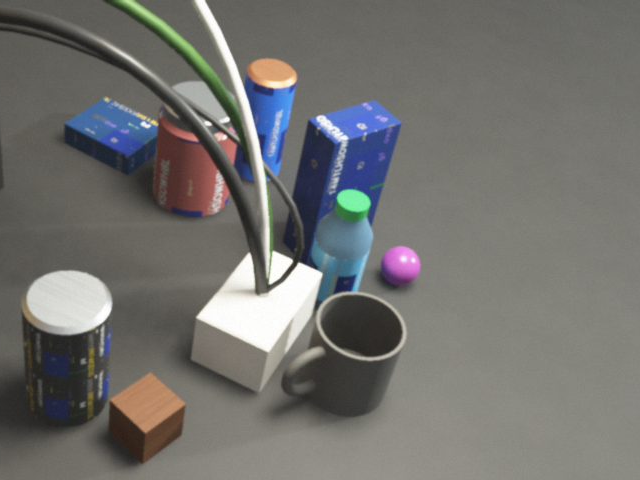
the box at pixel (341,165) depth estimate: 84.4 centimetres
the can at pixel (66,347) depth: 65.5 centimetres
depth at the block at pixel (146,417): 69.6 centimetres
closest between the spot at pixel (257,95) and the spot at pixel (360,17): the spot at pixel (257,95)
